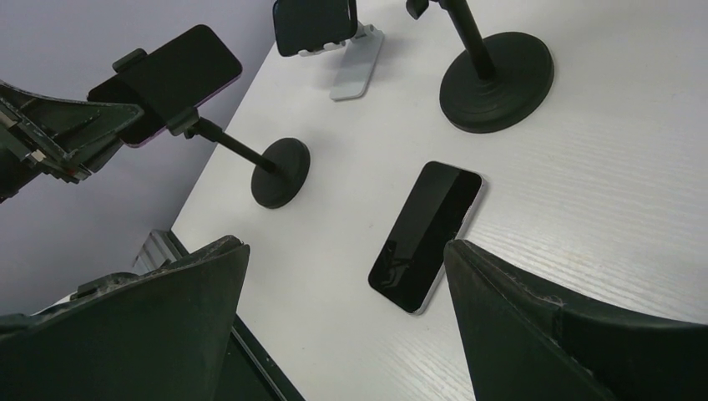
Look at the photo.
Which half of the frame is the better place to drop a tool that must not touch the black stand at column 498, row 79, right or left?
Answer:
left
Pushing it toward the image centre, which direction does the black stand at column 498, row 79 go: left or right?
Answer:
left
